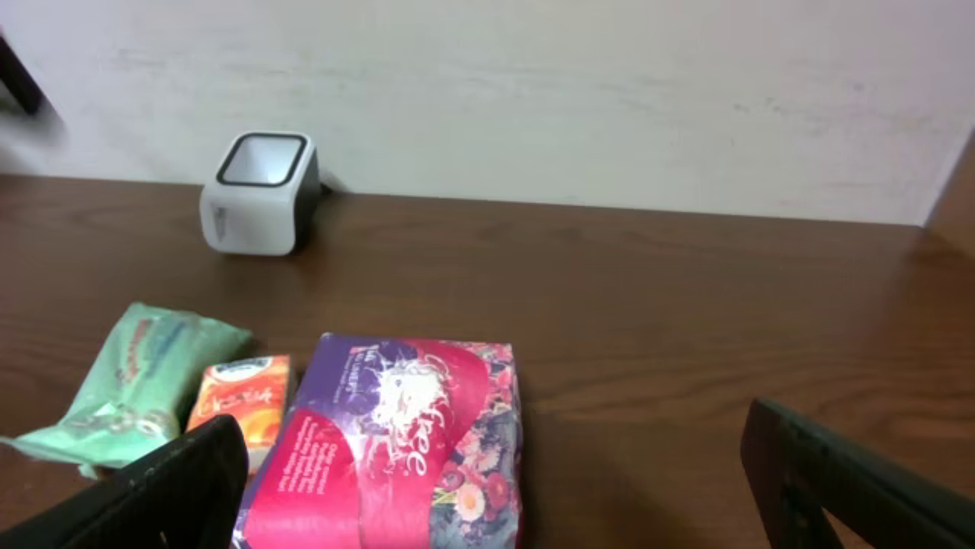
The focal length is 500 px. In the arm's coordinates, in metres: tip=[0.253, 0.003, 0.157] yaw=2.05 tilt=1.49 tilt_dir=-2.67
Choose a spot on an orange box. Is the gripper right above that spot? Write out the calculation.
Orange box: at (246, 388)
Where the gripper would land: below the image
Gap right in the image: about -0.133 m
Gap up in the image: about 0.151 m
Image right, in the arm's axes = (cos(yaw), sin(yaw)) = (cos(2.05), sin(2.05)) = (-0.461, 0.887)
Image up, in the arm's axes = (-sin(yaw), cos(yaw)) = (-0.887, -0.461)
Move = gap right * image right + gap up * image up = -0.133 * (-0.461, 0.887) + 0.151 * (-0.887, -0.461) = (-0.073, -0.188) m
Goal = tip + move = (0.253, 0.003) + (-0.073, -0.188) = (0.180, -0.185) m
Length of the move = sqrt((-0.073)^2 + (-0.188)^2) = 0.202 m
Lined up (within 0.02 m)? 0.202 >= 0.02, so no
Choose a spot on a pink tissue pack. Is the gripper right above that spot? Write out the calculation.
Pink tissue pack: at (387, 473)
Where the gripper would land: below the image
Gap right in the image: about -0.036 m
Gap up in the image: about 0.077 m
Image right, in the arm's axes = (cos(yaw), sin(yaw)) = (cos(2.05), sin(2.05)) = (-0.461, 0.887)
Image up, in the arm's axes = (-sin(yaw), cos(yaw)) = (-0.887, -0.461)
Move = gap right * image right + gap up * image up = -0.036 * (-0.461, 0.887) + 0.077 * (-0.887, -0.461) = (-0.052, -0.067) m
Goal = tip + move = (0.253, 0.003) + (-0.052, -0.067) = (0.201, -0.064) m
Length of the move = sqrt((-0.052)^2 + (-0.067)^2) = 0.085 m
Lined up (within 0.02 m)? 0.085 >= 0.02, so no
